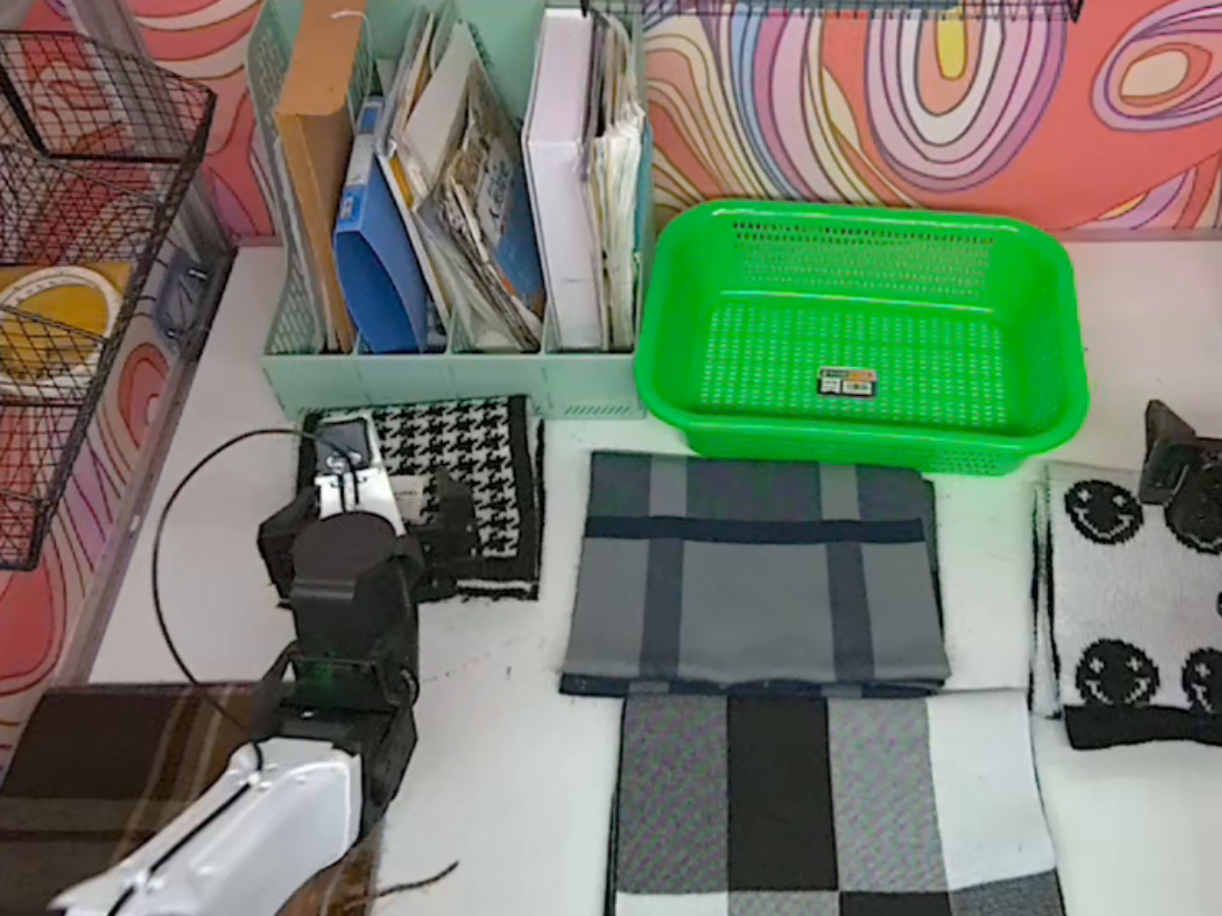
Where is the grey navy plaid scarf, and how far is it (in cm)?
(735, 574), 96.6 cm
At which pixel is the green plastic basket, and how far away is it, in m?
(791, 339), 1.143 m
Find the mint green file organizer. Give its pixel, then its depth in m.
(451, 196), 0.954 m
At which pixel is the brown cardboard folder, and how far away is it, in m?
(324, 99), 0.860 m
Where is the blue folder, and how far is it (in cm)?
(382, 298), 98.4 cm
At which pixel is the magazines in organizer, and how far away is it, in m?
(462, 166), 0.982 m
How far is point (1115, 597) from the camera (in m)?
0.923
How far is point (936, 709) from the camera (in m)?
0.881
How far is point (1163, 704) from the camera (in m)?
0.869
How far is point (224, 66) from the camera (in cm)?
108.4
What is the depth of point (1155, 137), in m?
1.179
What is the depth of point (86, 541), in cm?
102.9
